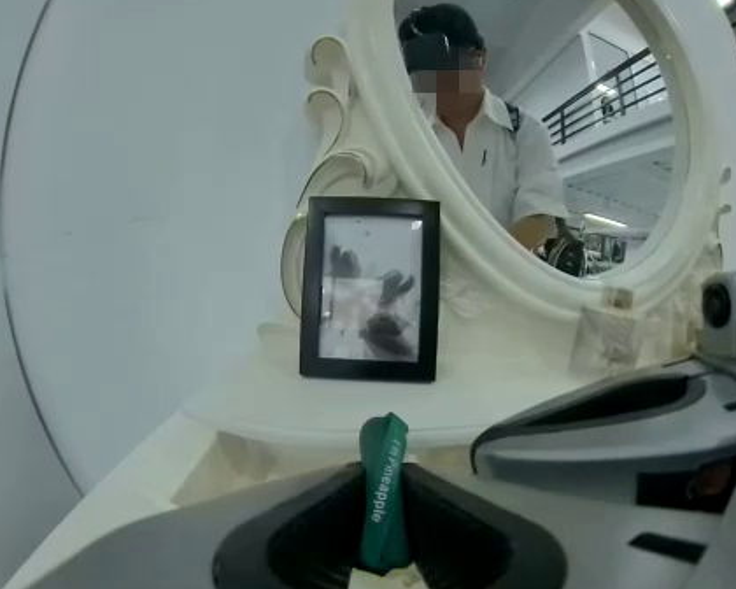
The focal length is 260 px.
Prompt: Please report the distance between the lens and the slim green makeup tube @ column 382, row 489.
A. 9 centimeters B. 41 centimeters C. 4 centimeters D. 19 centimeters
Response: A. 9 centimeters

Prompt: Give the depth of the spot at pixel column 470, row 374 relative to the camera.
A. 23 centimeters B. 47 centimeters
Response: A. 23 centimeters

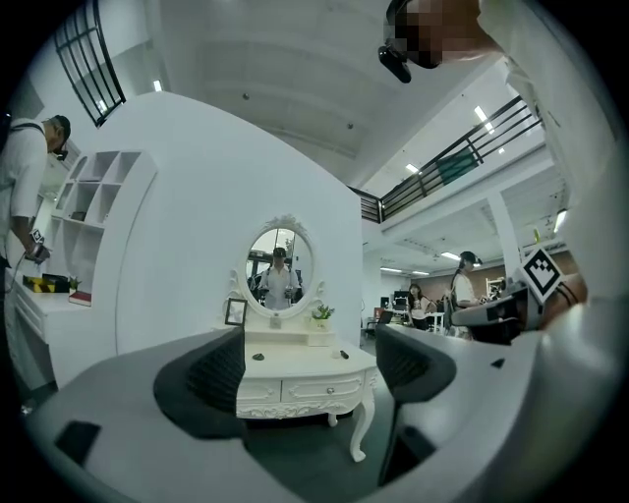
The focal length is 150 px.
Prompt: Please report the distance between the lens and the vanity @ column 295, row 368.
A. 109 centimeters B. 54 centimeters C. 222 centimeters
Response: B. 54 centimeters

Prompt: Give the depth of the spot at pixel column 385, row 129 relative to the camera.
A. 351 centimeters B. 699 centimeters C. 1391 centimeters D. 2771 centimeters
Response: A. 351 centimeters

